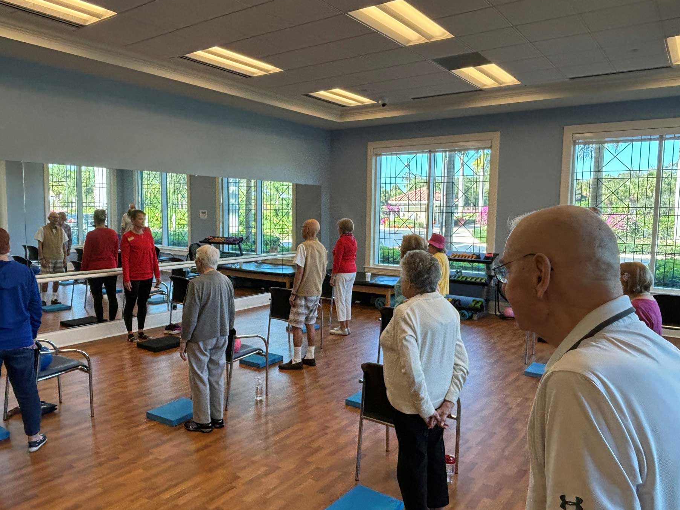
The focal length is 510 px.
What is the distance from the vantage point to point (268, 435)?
3.69 m

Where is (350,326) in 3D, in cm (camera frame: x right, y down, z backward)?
(15, 102, -724)

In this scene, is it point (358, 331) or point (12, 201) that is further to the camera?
point (358, 331)

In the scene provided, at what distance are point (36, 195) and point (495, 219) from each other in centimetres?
650

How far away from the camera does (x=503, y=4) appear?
413 centimetres

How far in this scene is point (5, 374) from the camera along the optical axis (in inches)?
187

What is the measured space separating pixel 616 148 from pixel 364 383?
627 centimetres

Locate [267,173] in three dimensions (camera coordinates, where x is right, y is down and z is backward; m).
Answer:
(-1.23, -1.39, -8.66)

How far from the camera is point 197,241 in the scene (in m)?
7.73

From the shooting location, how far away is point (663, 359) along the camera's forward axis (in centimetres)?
92

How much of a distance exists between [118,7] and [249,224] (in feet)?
15.2

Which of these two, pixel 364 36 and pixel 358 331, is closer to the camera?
pixel 364 36

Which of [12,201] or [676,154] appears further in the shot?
[676,154]

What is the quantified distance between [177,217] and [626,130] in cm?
648

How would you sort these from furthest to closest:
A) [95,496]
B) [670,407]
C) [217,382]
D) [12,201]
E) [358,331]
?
[358,331] → [12,201] → [217,382] → [95,496] → [670,407]

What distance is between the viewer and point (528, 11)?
4.29m

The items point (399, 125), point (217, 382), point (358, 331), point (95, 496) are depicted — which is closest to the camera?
point (95, 496)

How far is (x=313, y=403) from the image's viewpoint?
4.34m

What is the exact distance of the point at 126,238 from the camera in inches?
231

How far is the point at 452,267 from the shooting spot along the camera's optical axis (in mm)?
9255

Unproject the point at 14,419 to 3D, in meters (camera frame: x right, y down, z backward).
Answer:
(-2.51, 1.27, -3.87)

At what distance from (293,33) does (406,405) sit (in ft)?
12.6

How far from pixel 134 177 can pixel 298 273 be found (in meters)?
2.94
